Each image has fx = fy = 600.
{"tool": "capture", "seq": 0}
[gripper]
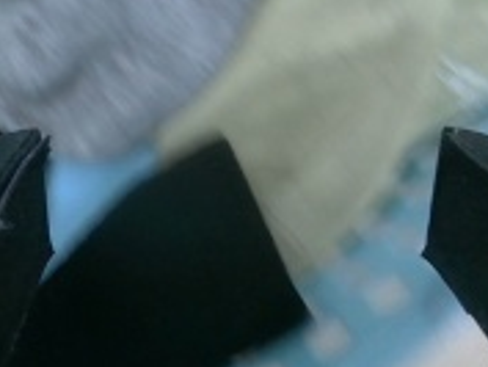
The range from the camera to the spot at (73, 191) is 17.7 centimeters.
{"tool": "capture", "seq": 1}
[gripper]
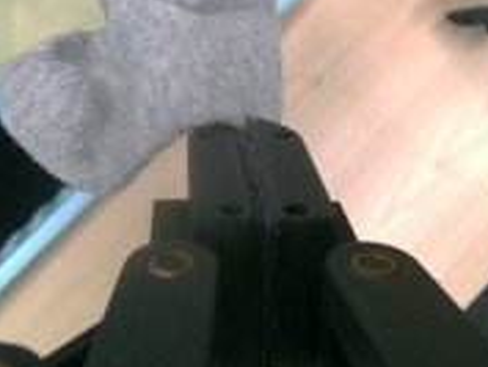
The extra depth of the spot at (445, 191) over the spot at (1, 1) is 8.2 centimeters.
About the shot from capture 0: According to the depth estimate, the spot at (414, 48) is 17.1 centimeters from the camera.
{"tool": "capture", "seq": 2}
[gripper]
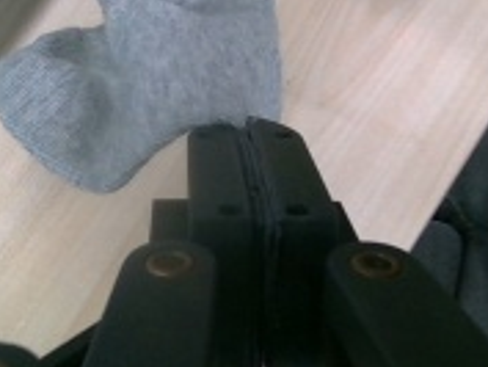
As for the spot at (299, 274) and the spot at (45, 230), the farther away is the spot at (45, 230).
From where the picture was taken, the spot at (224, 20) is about 11.4 centimeters away.
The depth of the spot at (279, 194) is 8.8 centimeters.
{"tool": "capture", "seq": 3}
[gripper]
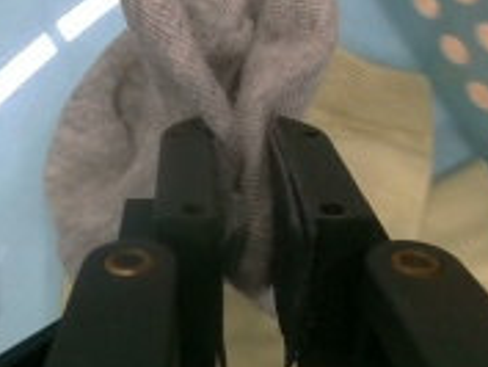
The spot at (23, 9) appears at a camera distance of 15.8 centimeters.
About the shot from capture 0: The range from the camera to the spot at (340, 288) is 14.4 centimeters.
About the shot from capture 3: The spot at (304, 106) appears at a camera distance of 11.7 centimeters.
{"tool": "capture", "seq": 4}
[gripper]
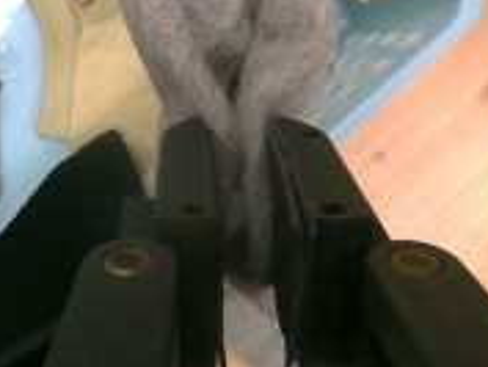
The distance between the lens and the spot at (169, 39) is 10.4 centimeters.
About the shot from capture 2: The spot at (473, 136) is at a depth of 27.0 centimeters.
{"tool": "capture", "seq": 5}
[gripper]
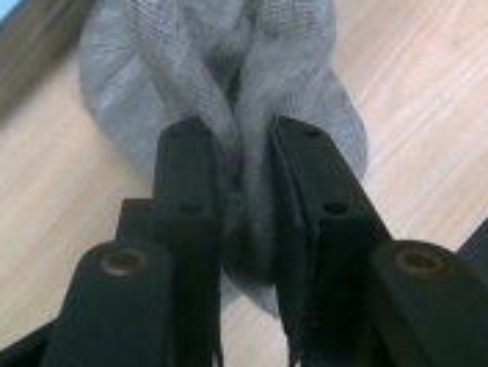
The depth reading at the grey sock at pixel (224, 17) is 11.4 centimeters.
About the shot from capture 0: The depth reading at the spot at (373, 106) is 17.3 centimeters.
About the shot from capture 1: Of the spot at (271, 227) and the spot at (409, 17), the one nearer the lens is the spot at (271, 227).
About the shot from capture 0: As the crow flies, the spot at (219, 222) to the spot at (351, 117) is 5.0 centimeters.
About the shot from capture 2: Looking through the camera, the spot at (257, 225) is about 8.4 centimeters away.
